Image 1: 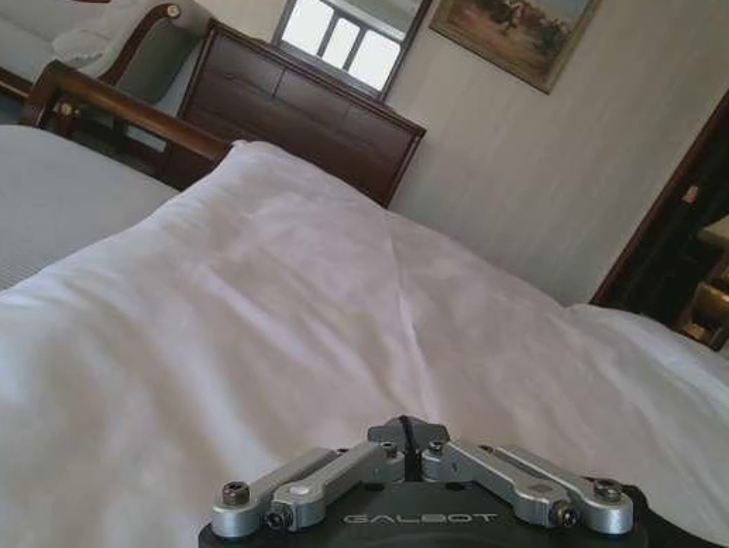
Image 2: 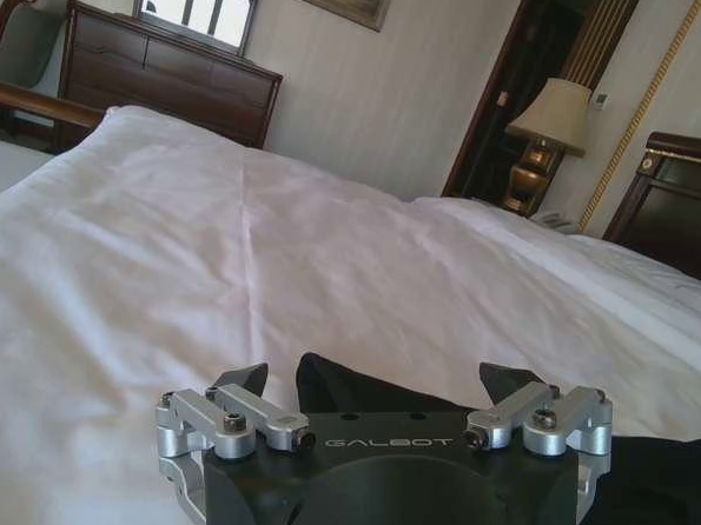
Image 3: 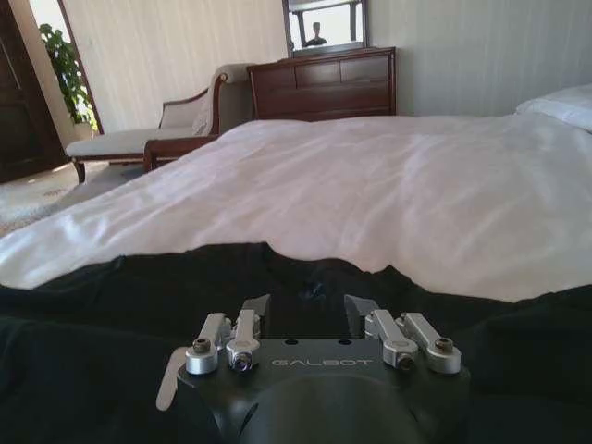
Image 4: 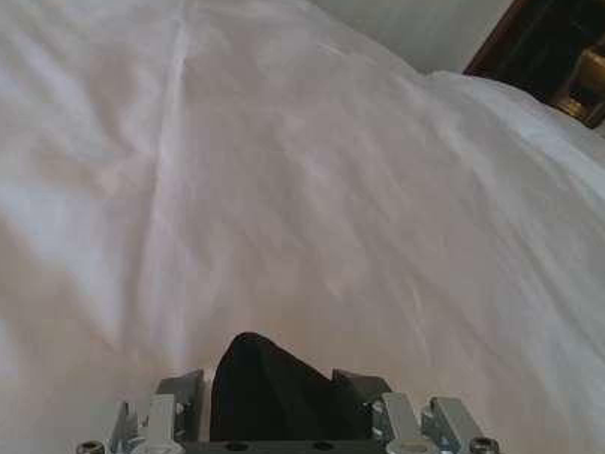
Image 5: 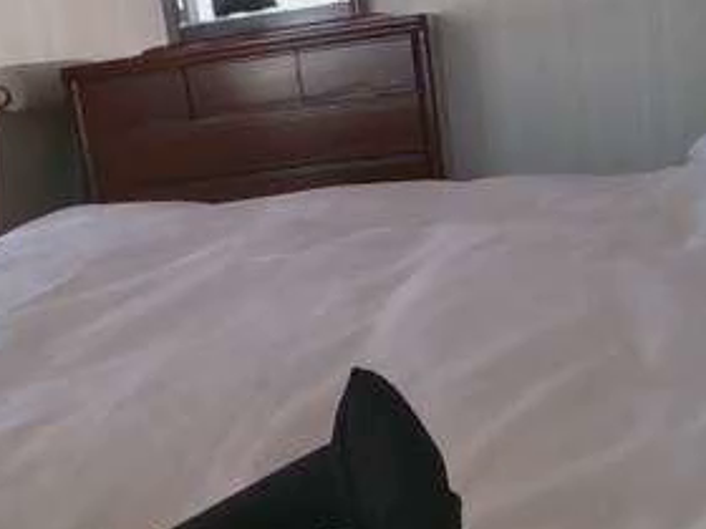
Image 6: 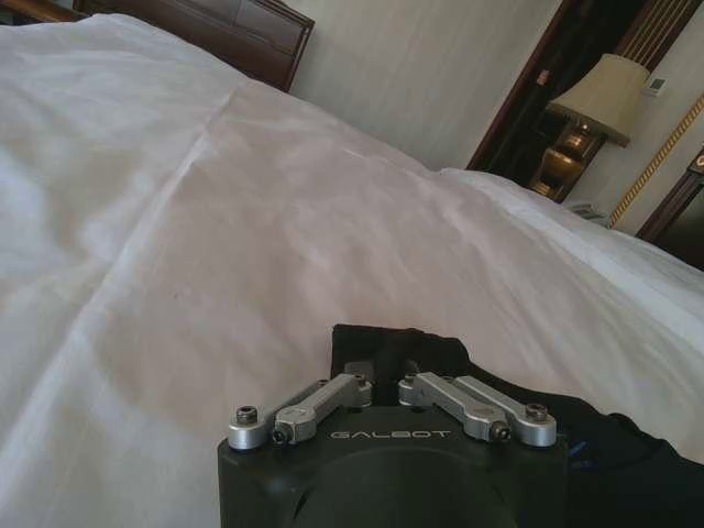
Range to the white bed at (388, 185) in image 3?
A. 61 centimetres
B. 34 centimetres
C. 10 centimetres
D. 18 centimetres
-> A
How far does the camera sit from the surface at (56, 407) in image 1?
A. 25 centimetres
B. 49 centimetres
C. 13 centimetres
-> A
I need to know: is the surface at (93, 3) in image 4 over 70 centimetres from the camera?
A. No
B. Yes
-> A
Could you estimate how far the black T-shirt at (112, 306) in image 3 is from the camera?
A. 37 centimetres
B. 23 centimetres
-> A
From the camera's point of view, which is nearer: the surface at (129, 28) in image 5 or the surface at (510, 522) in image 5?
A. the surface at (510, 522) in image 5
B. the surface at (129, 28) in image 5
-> A
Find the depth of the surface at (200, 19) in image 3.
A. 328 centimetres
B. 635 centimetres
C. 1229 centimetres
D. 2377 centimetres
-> A
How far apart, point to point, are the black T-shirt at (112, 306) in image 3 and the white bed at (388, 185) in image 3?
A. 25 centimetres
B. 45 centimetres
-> B
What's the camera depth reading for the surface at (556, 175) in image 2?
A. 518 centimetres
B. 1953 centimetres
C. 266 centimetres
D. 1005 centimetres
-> C
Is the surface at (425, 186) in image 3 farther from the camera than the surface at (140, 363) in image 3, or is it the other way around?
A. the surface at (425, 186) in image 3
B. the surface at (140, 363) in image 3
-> A
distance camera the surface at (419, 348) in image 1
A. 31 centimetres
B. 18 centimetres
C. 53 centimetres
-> C
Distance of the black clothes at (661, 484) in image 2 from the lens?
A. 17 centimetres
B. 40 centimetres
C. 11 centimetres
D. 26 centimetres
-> B
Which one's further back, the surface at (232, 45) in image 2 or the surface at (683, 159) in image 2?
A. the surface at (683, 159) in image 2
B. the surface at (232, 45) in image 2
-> B
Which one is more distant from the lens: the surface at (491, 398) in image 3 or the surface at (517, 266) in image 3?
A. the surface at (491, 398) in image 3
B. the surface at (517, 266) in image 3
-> B
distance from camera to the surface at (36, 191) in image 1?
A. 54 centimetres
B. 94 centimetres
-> B
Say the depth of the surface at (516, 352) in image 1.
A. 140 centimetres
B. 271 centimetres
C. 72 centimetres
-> C
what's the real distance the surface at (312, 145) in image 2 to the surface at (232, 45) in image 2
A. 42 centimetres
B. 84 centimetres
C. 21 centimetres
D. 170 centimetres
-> B
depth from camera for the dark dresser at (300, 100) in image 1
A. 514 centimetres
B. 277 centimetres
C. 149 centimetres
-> B
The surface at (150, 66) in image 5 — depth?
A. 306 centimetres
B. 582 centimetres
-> A
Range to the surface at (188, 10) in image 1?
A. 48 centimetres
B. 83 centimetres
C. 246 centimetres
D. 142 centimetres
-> C
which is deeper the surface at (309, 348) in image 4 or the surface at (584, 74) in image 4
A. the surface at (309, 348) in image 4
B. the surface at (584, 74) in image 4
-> B
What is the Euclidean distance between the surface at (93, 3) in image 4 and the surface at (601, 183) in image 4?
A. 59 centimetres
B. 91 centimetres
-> B
